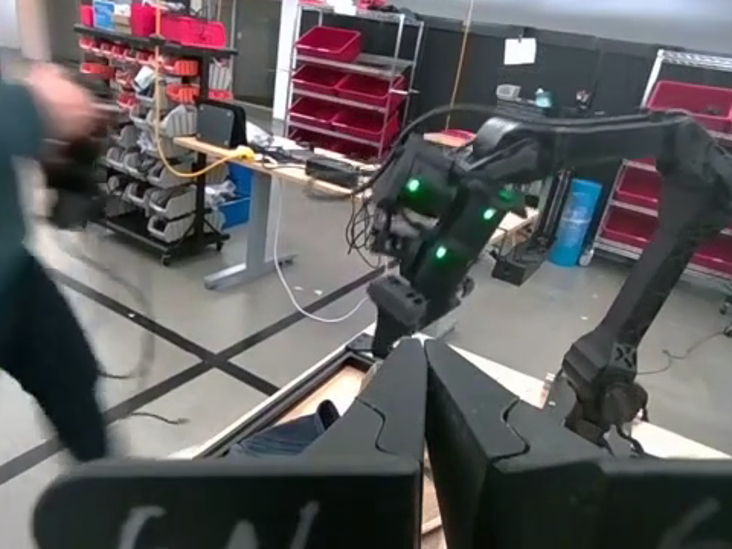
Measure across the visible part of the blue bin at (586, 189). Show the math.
Physical span ≈ 75.2 cm
Edges: (562, 266), (588, 180)
Span in the image = sqrt((588 - 562)^2 + (266 - 180)^2) = 90 px
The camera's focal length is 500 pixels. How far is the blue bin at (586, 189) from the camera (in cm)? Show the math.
Distance from the camera = focal length * physical span / span in the image = 500 * 75.2 / 90 = 417.8 cm
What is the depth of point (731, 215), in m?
0.54
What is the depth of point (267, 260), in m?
3.18
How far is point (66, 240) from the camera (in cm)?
312.7
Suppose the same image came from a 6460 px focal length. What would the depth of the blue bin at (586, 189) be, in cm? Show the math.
Distance from the camera = focal length * physical span / span in the image = 6460 * 75.2 / 90 = 5397.7 cm
